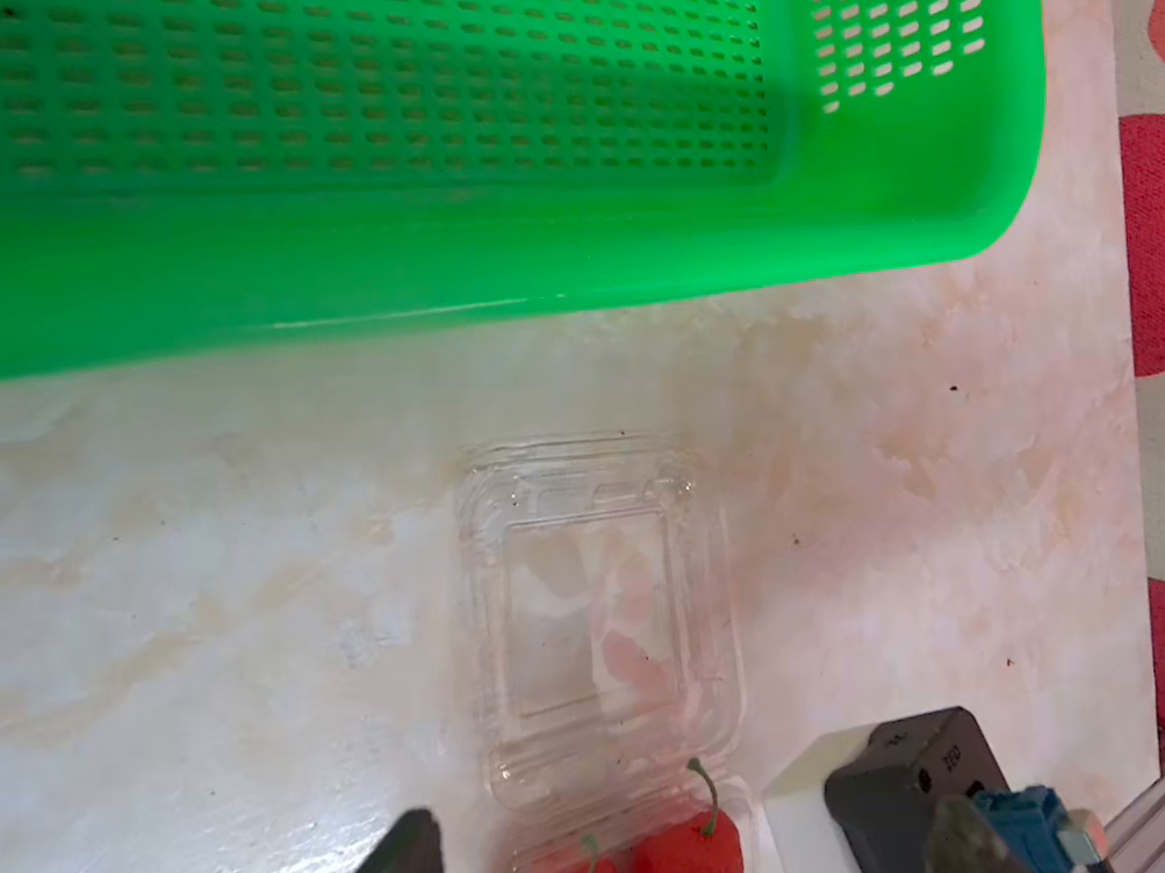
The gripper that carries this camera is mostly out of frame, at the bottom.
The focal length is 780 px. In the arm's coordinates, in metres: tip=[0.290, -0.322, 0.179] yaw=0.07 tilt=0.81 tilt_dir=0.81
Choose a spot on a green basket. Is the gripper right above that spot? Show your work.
Green basket: pixel (296, 283)
Where the gripper would land: (328, 612)
Offset right in the picture ~ -0.030 m
Offset up in the picture ~ 0.071 m
Picture right, in the arm's axes = (cos(yaw), sin(yaw)) = (cos(0.07), sin(0.07)) = (0.998, 0.070)
Picture up, in the arm's axes = (-sin(yaw), cos(yaw)) = (-0.070, 0.998)
Move = offset right * picture right + offset up * picture up = -0.030 * (0.998, 0.070) + 0.071 * (-0.070, 0.998) = (-0.035, 0.069) m
New position = tip + move = (0.290, -0.322) + (-0.035, 0.069) = (0.255, -0.253) m
Distance to move = sqrt((-0.035)**2 + 0.069**2) = 0.077 m
Lined up (within 0.02 m)? 0.077 >= 0.02, so no
